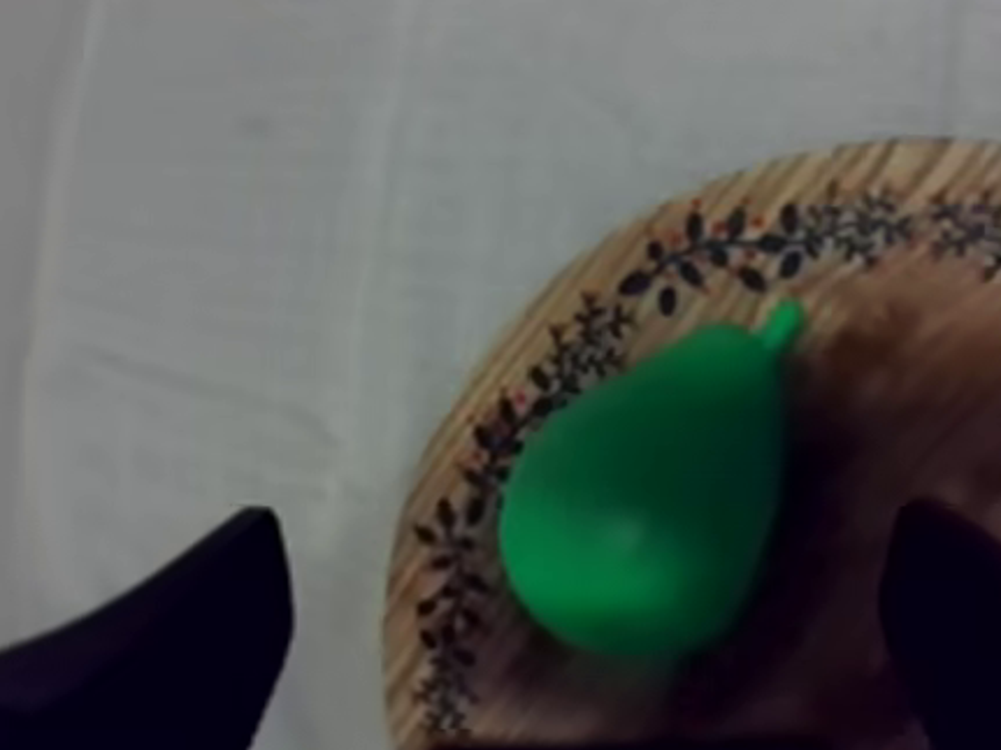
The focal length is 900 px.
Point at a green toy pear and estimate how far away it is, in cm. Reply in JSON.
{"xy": [639, 507], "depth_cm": 19.2}
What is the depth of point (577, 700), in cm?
26.0
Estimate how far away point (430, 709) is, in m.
0.28
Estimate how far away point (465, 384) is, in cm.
28.0
